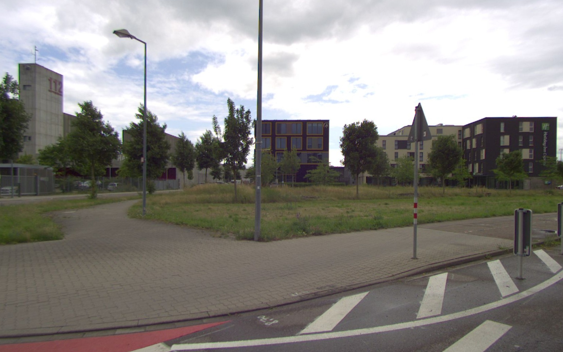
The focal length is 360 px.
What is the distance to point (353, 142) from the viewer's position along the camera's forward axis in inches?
1281

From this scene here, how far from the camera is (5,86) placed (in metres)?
17.5

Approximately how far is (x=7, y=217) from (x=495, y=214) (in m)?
19.9

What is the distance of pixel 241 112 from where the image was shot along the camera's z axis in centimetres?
2452

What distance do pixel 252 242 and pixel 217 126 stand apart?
56.9ft

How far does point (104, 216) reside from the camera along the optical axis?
15006 mm

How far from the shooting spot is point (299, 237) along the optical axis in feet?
30.5

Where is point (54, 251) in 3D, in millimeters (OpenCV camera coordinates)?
(-4844, 1559, 7629)

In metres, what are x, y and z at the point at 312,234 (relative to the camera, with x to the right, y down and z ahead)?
(0.83, 1.54, 9.84)

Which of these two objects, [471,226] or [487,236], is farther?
[471,226]

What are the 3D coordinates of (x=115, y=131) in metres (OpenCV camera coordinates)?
(-13.14, -3.39, 28.51)

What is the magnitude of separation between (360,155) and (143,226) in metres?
23.4

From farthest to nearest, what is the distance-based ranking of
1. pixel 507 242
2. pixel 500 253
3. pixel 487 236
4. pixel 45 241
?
pixel 487 236
pixel 45 241
pixel 507 242
pixel 500 253

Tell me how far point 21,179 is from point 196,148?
950 inches

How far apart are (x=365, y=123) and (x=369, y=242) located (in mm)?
24896

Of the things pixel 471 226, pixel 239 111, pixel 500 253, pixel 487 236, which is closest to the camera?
pixel 500 253

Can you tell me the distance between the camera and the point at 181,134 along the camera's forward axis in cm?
4912

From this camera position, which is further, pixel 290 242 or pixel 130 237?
pixel 130 237

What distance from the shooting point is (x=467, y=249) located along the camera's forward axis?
7.95 meters

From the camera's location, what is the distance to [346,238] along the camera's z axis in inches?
367

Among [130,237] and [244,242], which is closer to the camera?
[244,242]

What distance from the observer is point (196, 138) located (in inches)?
2343

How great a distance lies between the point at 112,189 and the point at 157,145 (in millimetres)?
16892
